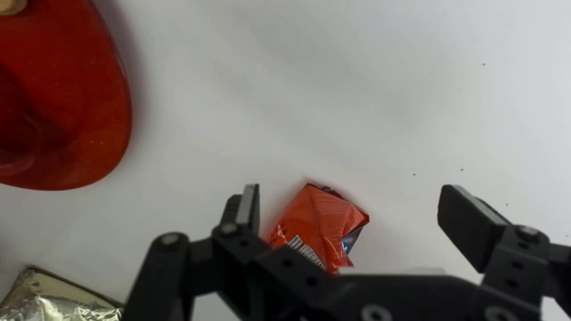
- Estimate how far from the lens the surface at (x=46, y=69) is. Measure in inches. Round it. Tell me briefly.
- Maybe 9 in.
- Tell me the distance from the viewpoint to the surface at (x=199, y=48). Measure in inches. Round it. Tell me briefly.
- I'd estimate 8 in.
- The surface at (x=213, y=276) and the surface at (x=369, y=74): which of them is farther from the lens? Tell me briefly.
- The surface at (x=369, y=74) is the more distant one.
